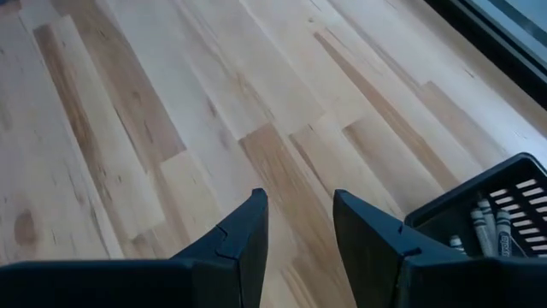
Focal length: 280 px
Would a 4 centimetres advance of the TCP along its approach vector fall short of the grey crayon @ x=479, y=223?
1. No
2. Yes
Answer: 2
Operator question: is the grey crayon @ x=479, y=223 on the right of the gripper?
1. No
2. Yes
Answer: 2
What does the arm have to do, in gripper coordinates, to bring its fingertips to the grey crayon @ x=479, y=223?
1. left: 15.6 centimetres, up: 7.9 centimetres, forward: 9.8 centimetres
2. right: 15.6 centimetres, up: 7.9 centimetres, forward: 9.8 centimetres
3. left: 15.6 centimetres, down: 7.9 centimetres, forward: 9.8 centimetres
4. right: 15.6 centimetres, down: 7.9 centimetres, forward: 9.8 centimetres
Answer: 4
